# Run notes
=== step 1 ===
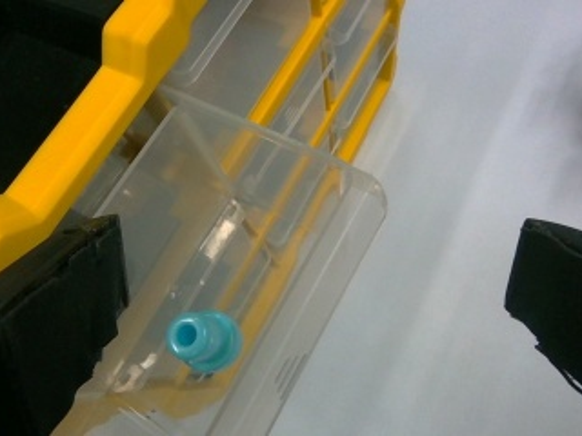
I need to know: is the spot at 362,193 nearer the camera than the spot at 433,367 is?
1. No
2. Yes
2
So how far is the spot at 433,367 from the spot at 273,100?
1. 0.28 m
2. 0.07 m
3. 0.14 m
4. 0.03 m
1
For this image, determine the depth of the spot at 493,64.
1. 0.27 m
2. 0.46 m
2
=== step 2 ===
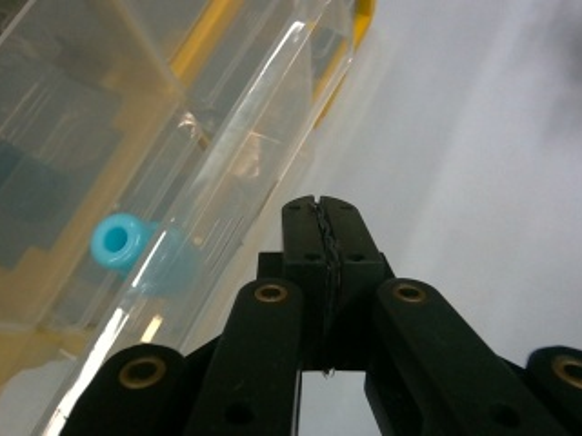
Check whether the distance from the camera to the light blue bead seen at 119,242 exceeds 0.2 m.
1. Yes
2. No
2
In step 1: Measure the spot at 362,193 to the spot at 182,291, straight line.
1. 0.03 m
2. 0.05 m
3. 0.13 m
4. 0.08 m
3
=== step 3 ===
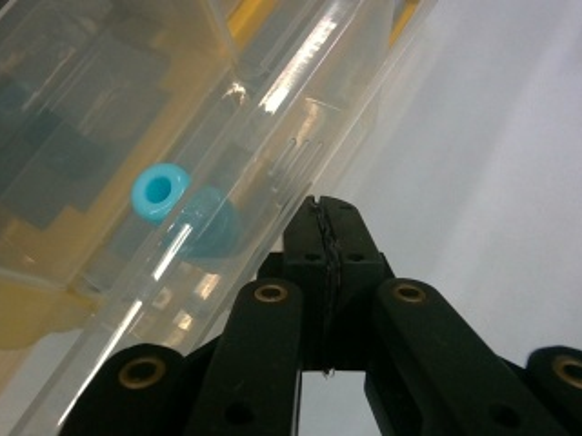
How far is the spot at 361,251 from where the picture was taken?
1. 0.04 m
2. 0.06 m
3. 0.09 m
3
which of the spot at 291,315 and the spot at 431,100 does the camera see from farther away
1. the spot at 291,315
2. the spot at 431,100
2
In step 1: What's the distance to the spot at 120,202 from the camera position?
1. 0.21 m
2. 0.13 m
2
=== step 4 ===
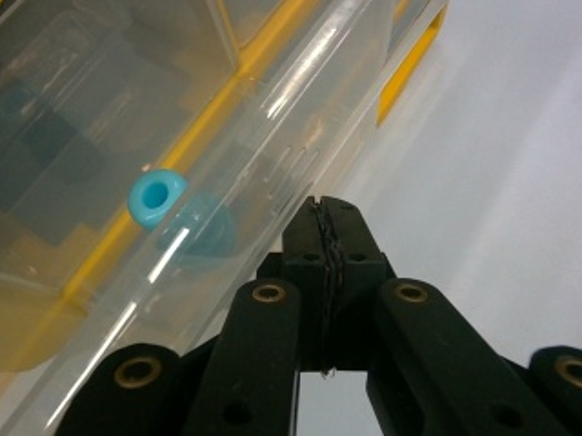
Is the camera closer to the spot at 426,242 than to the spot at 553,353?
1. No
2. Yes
1
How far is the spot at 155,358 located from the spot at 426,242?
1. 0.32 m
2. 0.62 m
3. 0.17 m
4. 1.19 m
1
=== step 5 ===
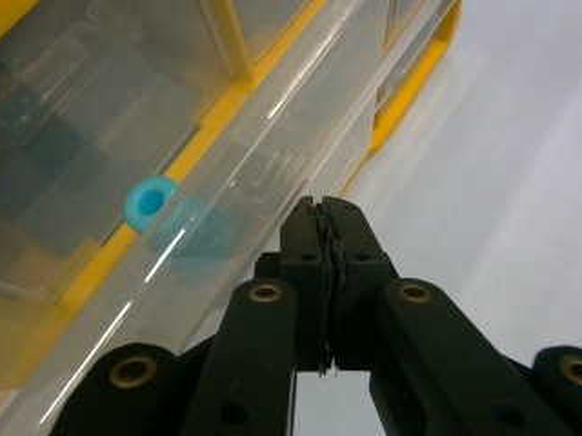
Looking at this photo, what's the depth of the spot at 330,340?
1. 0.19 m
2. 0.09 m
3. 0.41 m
2
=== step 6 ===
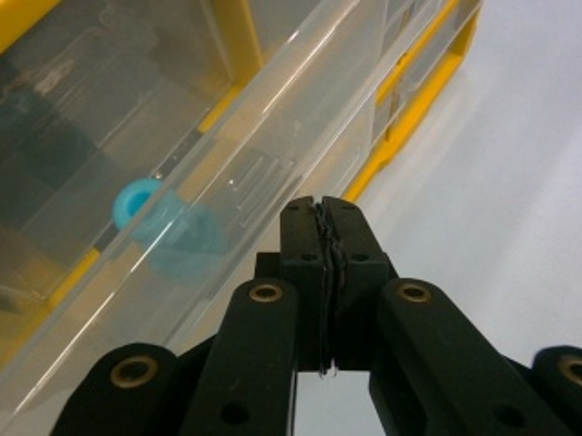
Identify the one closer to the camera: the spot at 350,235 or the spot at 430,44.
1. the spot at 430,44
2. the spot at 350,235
2
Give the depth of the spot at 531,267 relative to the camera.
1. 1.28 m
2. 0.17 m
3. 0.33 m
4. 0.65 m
3
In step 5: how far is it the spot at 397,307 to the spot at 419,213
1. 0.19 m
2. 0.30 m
2
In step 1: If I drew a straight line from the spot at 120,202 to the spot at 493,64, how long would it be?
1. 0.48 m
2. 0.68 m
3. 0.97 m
1
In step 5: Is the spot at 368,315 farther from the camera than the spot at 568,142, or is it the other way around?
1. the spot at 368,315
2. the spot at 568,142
2
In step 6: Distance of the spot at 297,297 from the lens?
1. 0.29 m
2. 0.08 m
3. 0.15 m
2
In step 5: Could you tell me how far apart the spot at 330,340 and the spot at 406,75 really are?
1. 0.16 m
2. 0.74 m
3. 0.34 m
3
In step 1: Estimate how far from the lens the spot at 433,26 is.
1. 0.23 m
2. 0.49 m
2
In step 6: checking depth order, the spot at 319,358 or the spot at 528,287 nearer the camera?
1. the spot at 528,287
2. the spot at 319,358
2
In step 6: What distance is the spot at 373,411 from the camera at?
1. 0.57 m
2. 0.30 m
2
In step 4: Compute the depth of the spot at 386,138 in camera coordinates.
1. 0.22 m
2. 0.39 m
2
